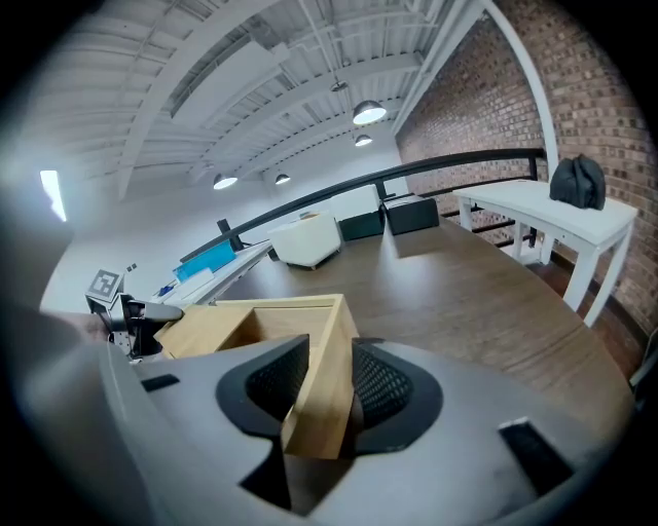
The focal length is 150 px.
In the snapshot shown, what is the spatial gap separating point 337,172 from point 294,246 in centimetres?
547.2

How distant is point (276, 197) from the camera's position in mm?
5675

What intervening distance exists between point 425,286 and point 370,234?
13.86 inches

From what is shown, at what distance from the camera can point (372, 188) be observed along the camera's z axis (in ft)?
1.69

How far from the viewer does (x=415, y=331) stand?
0.17 m

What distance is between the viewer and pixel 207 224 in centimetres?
349.1

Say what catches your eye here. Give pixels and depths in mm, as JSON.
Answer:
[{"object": "box wall", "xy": [332, 334], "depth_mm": 112}]

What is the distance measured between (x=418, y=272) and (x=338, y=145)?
582.6 centimetres

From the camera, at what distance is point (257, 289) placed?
0.44m

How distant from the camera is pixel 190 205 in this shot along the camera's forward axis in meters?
3.08

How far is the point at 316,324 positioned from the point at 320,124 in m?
5.28

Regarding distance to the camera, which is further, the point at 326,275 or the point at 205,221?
the point at 205,221

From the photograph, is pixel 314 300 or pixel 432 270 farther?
pixel 432 270

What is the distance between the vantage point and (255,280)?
51.4 cm

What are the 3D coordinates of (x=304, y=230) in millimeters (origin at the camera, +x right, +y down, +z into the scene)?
(-68, -79, 405)

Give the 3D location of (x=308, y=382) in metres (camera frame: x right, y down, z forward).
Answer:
(-0.015, 0.088, 0.093)

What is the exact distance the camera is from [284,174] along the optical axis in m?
5.19
